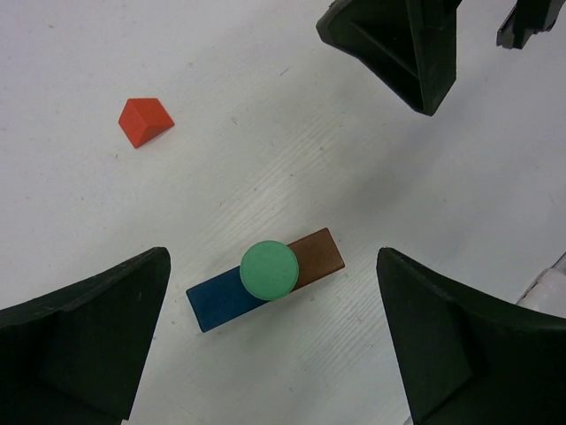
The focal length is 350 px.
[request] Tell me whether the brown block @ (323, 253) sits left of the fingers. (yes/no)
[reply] No.
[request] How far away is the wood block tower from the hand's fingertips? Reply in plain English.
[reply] Straight-line range from the fingertips to the wood block tower: 1 in.
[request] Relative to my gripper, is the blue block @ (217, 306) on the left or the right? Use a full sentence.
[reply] To grasp the blue block @ (217, 306), the jaws have to slide left.
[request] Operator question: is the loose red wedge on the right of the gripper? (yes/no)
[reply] No.
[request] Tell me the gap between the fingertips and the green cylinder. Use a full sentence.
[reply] The gap from the gripper tips to the green cylinder is around 1 in.
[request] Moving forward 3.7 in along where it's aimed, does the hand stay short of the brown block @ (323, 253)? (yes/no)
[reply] No.
